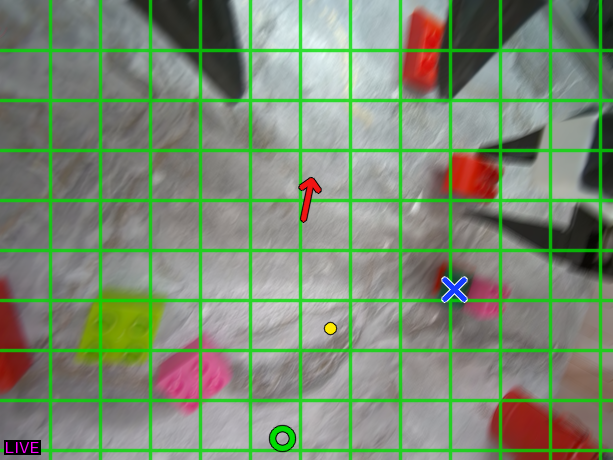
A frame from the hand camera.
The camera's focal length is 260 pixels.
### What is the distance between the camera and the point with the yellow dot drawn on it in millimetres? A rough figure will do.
234

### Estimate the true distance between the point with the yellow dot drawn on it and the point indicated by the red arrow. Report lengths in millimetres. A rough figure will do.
127

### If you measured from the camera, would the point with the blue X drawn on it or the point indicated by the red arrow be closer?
point indicated by the red arrow

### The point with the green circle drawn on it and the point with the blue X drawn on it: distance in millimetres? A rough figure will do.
208

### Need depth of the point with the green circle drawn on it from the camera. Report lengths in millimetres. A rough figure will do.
239

